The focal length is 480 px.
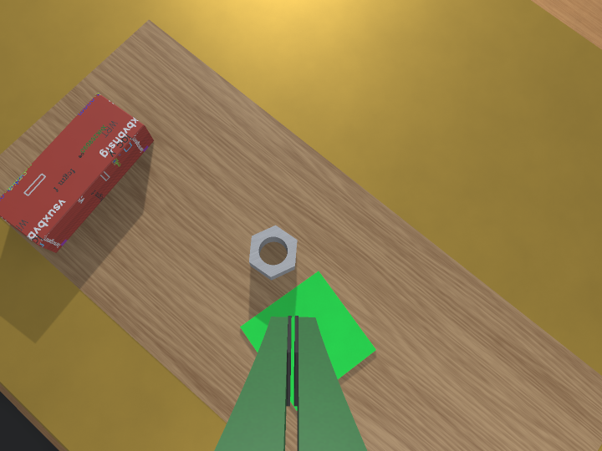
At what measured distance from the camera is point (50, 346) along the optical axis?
39.2cm

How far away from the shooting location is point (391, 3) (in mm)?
488

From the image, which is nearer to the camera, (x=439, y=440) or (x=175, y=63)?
(x=439, y=440)

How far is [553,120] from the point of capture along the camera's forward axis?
462mm

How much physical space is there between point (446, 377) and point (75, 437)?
303 mm

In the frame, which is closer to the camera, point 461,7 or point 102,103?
point 102,103

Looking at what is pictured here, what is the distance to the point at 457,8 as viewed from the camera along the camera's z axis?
1.608 feet

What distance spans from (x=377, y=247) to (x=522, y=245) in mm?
132

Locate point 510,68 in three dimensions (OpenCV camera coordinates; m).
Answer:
(0.209, -0.156, 0.475)

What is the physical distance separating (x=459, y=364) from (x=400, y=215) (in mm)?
137

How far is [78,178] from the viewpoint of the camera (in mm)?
394

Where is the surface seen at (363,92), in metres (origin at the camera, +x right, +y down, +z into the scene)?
(0.060, -0.129, 0.462)

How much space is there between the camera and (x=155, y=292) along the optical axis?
15.97 inches

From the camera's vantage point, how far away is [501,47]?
0.481 m

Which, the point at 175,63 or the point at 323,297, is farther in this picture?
the point at 175,63

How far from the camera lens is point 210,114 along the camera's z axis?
449 millimetres

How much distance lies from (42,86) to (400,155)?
0.343 m
